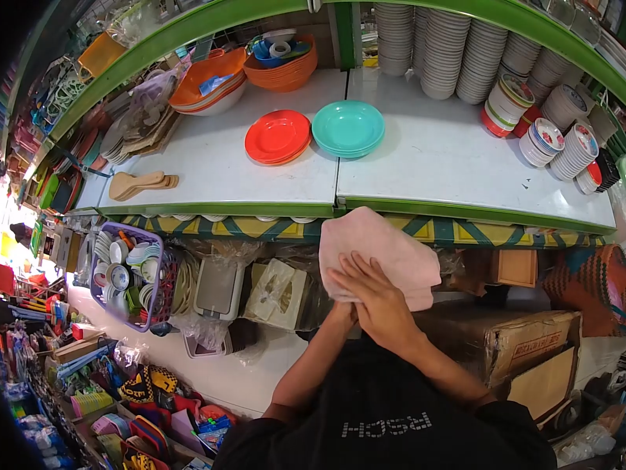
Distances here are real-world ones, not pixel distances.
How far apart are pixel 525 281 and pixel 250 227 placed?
0.907 metres

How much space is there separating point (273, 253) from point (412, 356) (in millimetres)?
647

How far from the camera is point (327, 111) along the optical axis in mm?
444

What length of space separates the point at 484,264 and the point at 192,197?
3.129 ft

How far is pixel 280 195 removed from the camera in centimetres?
47.0

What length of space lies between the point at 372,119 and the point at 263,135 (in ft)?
0.755

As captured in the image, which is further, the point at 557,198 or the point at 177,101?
the point at 177,101

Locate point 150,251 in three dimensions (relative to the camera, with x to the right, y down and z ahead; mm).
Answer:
(-533, 50, 655)

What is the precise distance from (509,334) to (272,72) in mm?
862

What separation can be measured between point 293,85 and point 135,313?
88.8 cm

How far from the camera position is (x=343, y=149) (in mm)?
464

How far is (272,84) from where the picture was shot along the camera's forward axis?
513mm

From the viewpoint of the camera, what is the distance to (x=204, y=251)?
860 mm

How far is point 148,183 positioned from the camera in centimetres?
51.2

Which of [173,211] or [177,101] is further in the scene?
[173,211]

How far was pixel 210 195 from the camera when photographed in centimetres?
49.8

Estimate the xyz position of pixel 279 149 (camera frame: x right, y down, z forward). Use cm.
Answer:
(-7.3, -17.8, 48.0)

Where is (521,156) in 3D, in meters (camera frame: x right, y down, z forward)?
(0.498, -0.194, 0.396)

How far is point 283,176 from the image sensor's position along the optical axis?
482 millimetres

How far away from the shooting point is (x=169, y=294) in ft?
2.278
